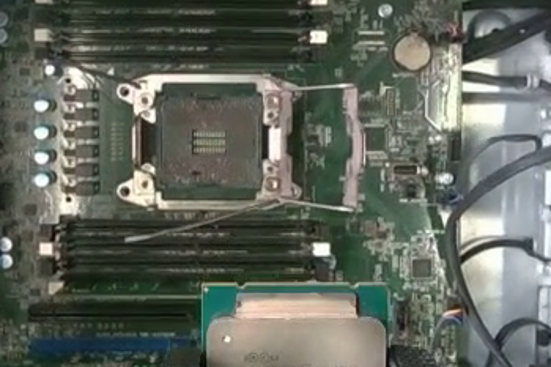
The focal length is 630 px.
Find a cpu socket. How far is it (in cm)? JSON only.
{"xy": [213, 131], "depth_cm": 35.0}
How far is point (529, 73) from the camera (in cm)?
37.6
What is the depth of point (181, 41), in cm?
34.9
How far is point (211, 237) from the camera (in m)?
0.35
